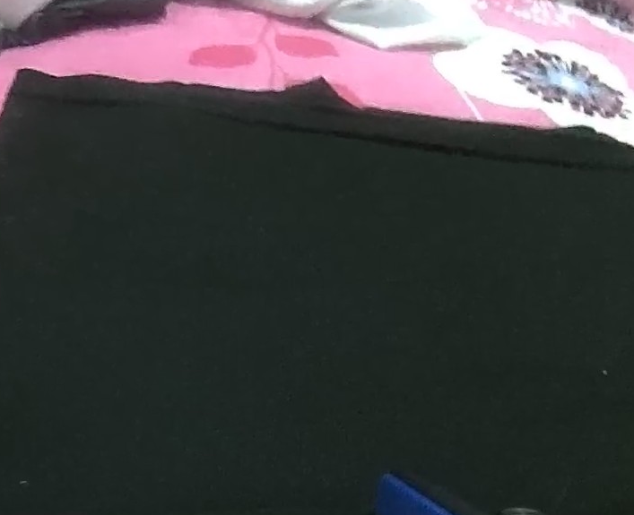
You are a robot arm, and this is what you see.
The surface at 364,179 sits 31.0 centimeters from the camera.
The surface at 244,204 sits 26.9 centimeters from the camera.
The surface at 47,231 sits 22.5 centimeters from the camera.
